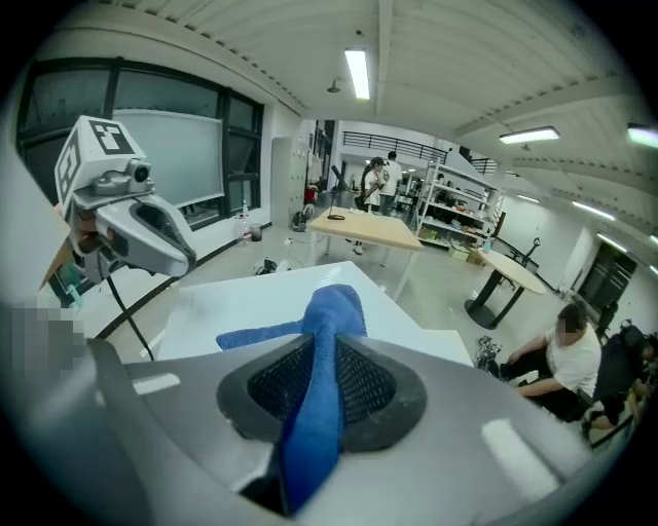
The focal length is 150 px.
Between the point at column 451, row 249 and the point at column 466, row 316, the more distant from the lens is the point at column 451, row 249.
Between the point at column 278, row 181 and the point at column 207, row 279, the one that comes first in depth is the point at column 207, row 279.
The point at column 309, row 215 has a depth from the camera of 11.7 feet.
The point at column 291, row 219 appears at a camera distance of 10.5 feet.
